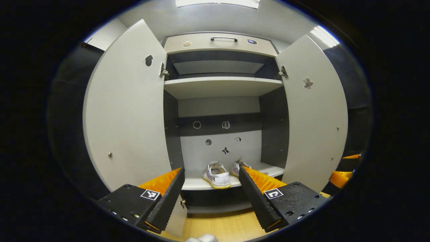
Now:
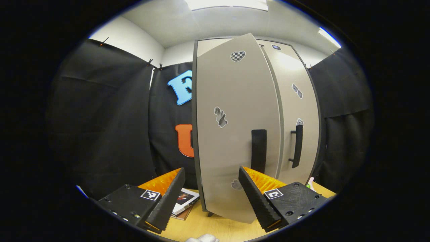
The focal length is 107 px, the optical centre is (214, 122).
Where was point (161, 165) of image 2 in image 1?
hidden
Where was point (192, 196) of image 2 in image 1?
hidden
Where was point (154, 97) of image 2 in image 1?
hidden
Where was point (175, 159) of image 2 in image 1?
hidden
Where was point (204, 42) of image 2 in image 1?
[174, 38]
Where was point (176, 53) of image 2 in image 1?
hidden
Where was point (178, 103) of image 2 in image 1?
hidden
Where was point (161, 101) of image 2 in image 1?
hidden
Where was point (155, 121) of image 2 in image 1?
hidden
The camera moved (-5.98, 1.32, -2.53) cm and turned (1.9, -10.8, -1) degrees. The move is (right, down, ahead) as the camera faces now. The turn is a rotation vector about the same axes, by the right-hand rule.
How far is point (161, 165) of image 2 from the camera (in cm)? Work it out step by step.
Match in image 1: hidden, so can't triangulate
Depth by eye ≈ 75.9 cm
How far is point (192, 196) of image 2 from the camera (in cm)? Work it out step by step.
Match in image 1: hidden, so can't triangulate
Depth by eye ≈ 49.6 cm
